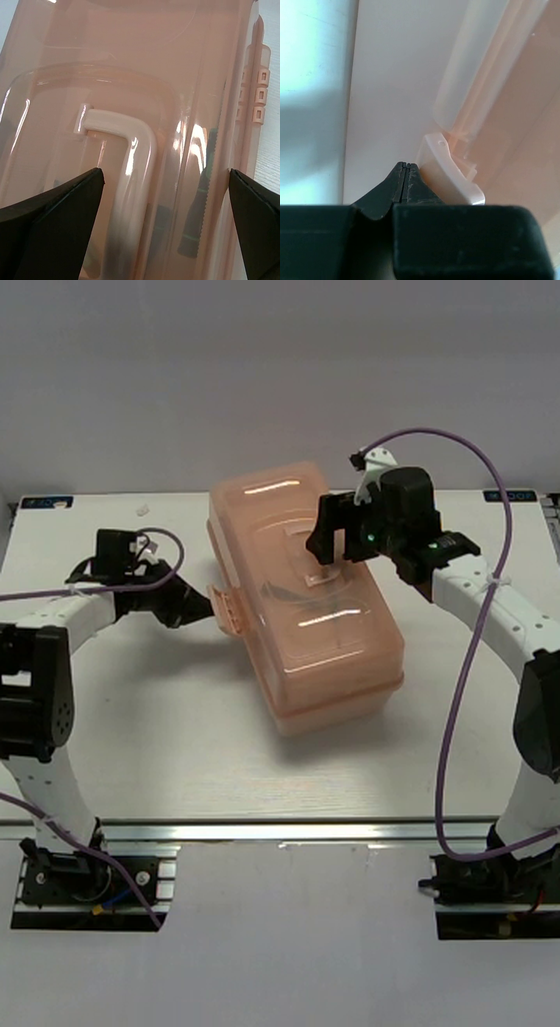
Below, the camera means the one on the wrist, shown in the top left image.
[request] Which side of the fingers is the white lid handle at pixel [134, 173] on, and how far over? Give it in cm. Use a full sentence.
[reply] Measured sideways from the fingers, the position of the white lid handle at pixel [134, 173] is 1.8 cm to the left.
